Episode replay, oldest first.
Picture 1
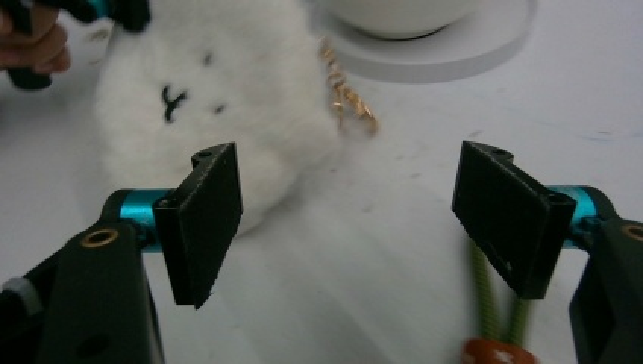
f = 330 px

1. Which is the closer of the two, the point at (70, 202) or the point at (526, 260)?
the point at (526, 260)
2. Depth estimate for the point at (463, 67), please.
roughly 8.3 inches
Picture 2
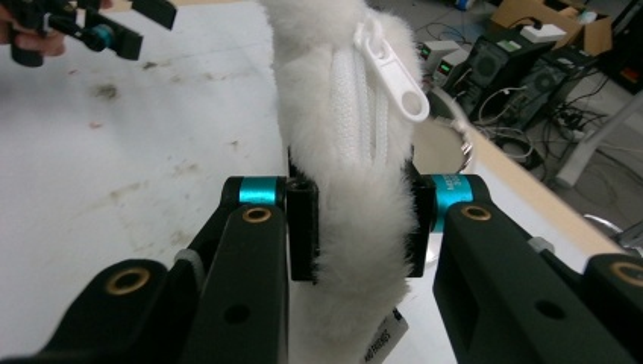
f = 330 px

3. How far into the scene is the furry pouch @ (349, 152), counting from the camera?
roughly 3.6 inches
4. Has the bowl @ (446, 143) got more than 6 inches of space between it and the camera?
yes
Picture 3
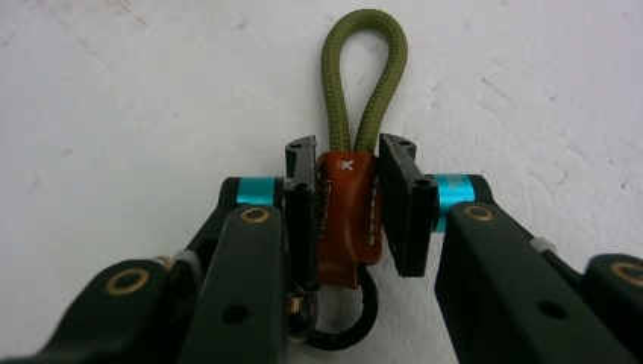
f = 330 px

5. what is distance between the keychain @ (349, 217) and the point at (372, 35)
roughly 3.3 inches
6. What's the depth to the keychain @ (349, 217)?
roughly 3.4 inches
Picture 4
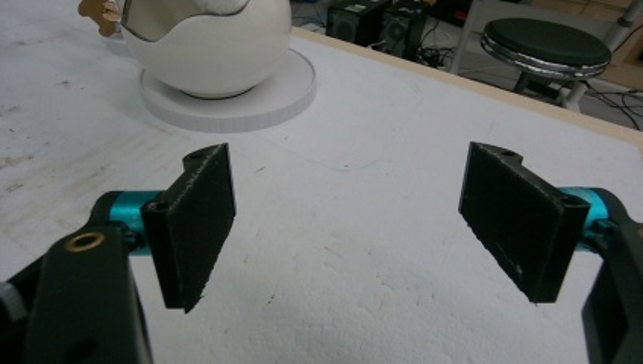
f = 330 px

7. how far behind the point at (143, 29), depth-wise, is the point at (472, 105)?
roughly 2.6 inches
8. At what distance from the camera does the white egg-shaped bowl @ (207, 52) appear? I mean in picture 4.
roughly 9.0 inches
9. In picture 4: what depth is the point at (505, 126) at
roughly 12.1 inches
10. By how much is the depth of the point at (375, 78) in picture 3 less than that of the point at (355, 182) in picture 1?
2.1 inches
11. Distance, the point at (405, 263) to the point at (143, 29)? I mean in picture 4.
roughly 10.7 inches
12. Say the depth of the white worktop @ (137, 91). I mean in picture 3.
roughly 4.9 inches
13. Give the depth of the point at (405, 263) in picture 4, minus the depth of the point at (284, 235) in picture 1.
1.1 inches
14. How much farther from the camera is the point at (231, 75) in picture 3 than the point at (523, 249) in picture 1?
2.0 inches
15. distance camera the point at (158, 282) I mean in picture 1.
roughly 6.3 inches
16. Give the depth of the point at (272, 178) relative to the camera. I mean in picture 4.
roughly 9.3 inches
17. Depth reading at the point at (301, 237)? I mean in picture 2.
roughly 3.6 inches
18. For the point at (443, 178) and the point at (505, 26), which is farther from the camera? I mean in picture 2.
the point at (505, 26)
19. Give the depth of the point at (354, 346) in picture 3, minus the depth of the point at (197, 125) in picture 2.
-10.1 inches
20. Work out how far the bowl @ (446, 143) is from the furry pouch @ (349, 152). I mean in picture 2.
roughly 6.6 inches
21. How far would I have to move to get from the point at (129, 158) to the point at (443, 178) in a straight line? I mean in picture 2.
roughly 12.1 inches
